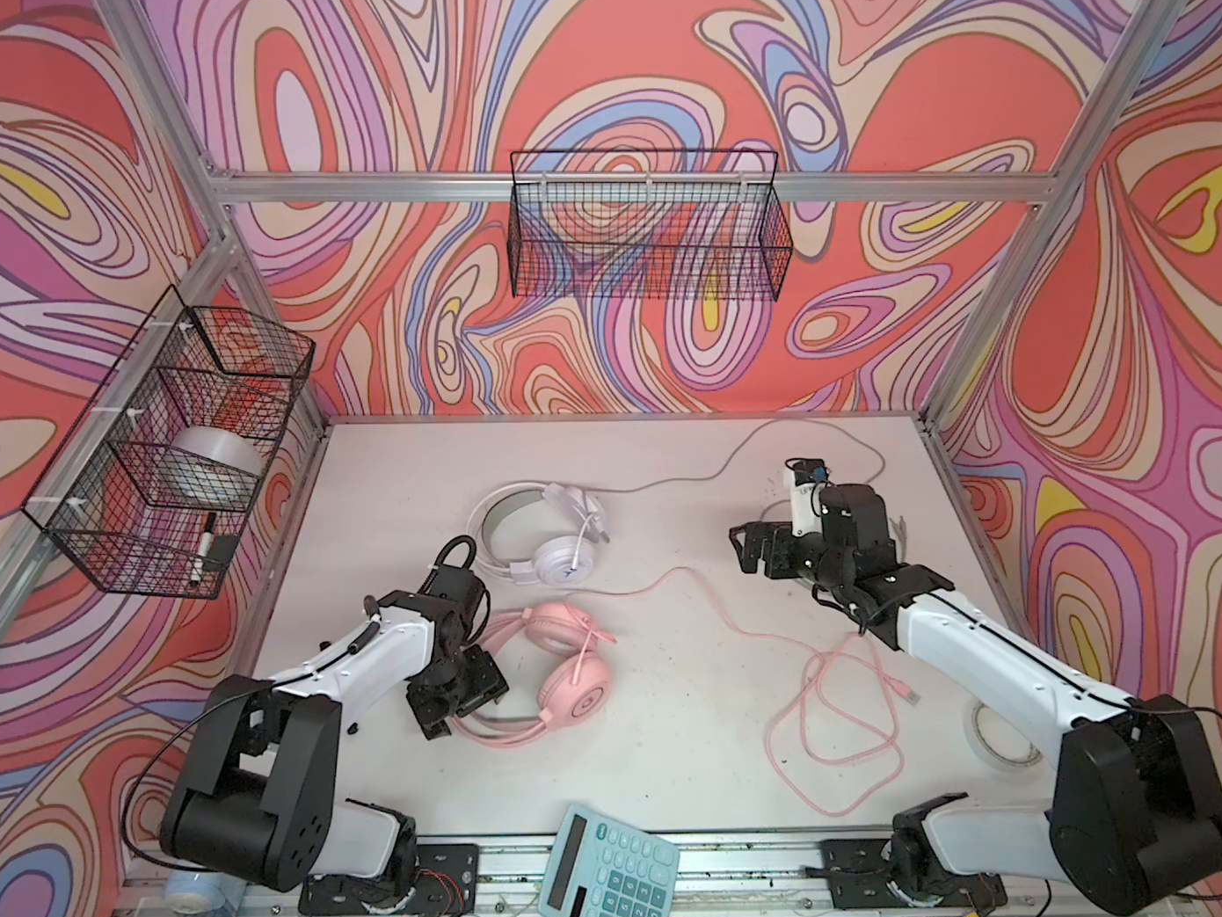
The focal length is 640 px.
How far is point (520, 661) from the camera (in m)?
0.92
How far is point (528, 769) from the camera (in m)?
0.83
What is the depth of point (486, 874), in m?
0.76
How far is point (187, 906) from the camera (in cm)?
66.6
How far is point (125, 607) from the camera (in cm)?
76.9
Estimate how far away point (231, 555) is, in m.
0.73
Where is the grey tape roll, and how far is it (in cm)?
(225, 469), 71.5 cm
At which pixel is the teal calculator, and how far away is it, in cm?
(605, 876), 72.7 cm
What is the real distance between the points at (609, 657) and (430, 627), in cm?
36.9
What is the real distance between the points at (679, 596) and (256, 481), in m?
0.60
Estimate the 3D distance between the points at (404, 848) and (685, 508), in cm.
67.5
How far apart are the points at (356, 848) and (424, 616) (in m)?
0.21
